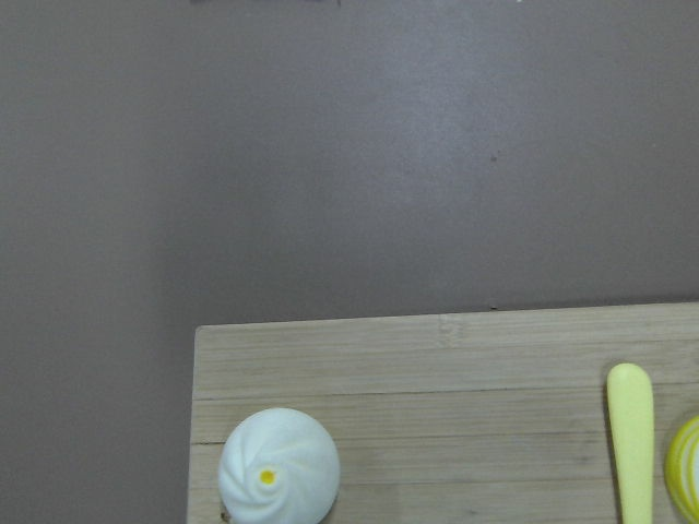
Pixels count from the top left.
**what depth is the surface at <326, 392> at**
Along the camera's viewing axis, the surface at <326, 392> is 0.275 m out.

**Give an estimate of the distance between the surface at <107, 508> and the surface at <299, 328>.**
The distance of the surface at <107, 508> from the surface at <299, 328> is about 0.148 m.

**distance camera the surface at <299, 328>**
The surface at <299, 328> appears at a camera distance of 0.286 m.

